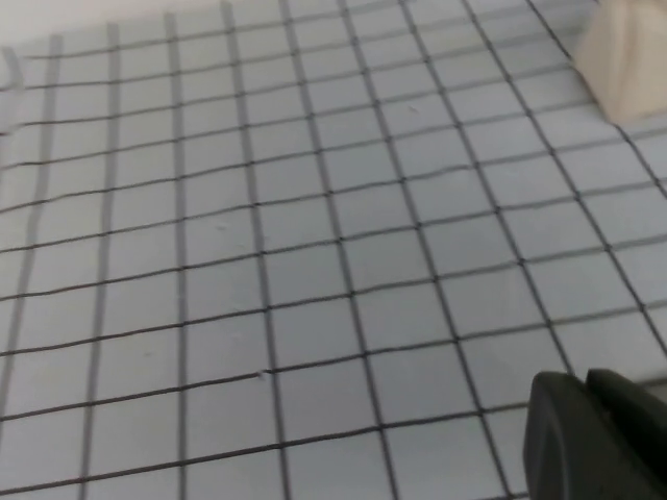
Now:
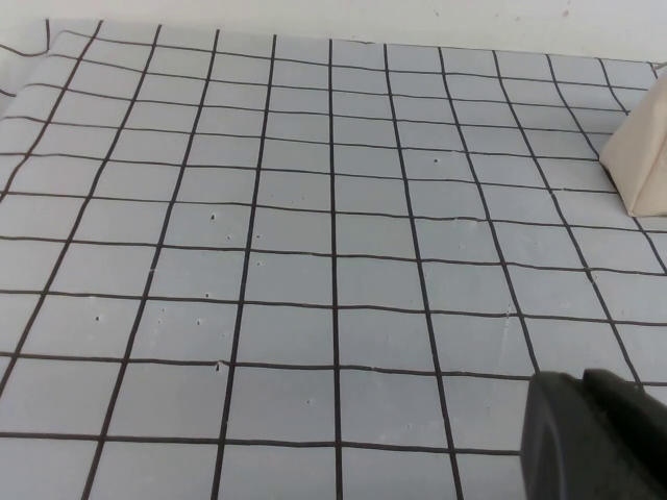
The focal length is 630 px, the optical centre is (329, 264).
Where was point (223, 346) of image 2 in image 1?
[260, 355]
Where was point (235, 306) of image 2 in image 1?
[262, 314]
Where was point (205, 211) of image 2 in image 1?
[213, 223]
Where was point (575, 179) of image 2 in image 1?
[554, 96]
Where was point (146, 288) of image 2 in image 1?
[180, 314]
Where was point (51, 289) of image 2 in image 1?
[102, 333]
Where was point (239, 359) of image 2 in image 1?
[278, 365]
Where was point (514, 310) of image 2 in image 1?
[515, 259]
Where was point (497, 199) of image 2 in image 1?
[480, 138]
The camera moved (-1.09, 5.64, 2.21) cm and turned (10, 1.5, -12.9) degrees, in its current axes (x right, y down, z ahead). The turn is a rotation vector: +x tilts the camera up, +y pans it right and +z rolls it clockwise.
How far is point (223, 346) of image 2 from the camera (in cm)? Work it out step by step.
Same point in image 1: (260, 355)
Lens distortion: small
With the camera's turn undone = (260, 355) rotated by (-10, -1.5, 12.9) degrees = (208, 450)
Shift in y = 450 - 346 = 104 px
Pixels from centre = 450 - 264 = 186 px
Depth = (focal length * move down - pixels from centre * move ahead) / shift = (630 * 5.64 - 186 * 2.21) / 104 = (3553.2 - 411.06) / 104 = 3142.14 / 104 = 30.2 cm
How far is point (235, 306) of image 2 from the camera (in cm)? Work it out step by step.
Same point in image 1: (262, 314)
Lens distortion: small
With the camera's turn undone = (262, 314) rotated by (-10, -1.5, 12.9) degrees = (221, 408)
Shift in y = 408 - 306 = 102 px
Pixels from centre = 408 - 264 = 144 px
Depth = (focal length * move down - pixels from centre * move ahead) / shift = (630 * 5.64 - 144 * 2.21) / 102 = (3553.2 - 318.24) / 102 = 3234.96 / 102 = 31.7 cm
